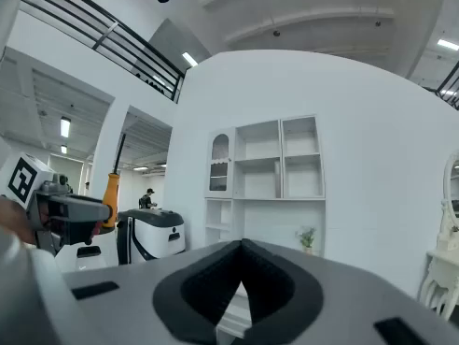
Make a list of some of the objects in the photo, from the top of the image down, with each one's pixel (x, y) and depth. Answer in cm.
- white shelf cabinet: [266, 182], 126.5 cm
- white and black machine: [143, 235], 106.8 cm
- potted green plant: [306, 236], 95.2 cm

